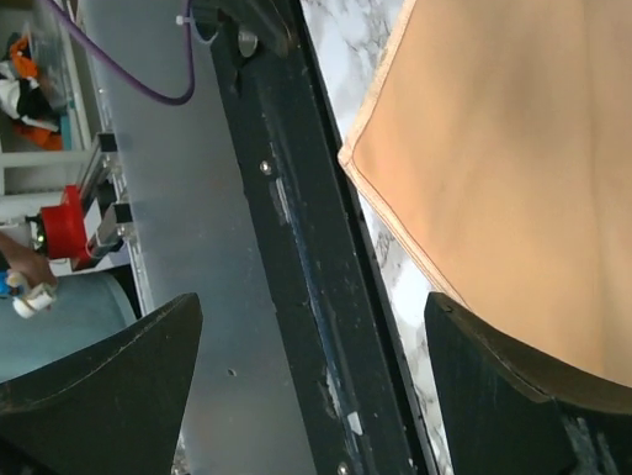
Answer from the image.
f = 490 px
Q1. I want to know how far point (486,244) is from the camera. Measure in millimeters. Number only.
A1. 231

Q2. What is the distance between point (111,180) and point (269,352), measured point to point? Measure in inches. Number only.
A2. 21.2

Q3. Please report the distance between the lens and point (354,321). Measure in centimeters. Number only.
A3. 33.0

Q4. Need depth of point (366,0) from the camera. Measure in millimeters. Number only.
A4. 275

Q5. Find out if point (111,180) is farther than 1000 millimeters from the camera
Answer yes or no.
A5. No

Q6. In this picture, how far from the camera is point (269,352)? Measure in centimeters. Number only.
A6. 43.8

